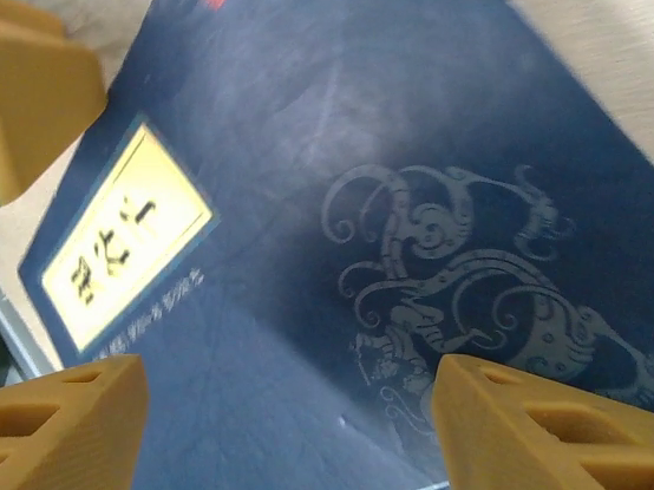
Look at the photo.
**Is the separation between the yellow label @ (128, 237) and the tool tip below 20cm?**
yes

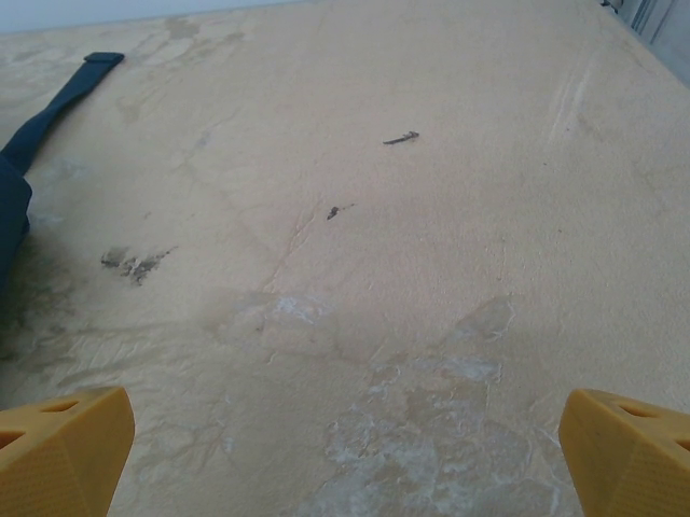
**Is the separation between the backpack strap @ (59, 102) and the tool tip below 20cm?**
no

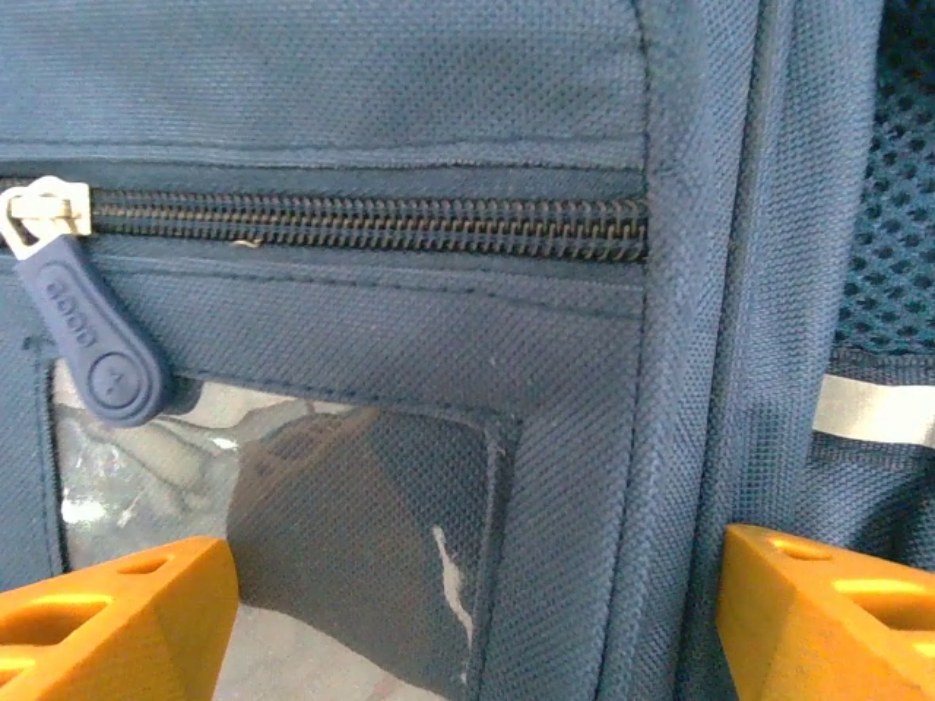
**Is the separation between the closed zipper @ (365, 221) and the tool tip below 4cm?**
no

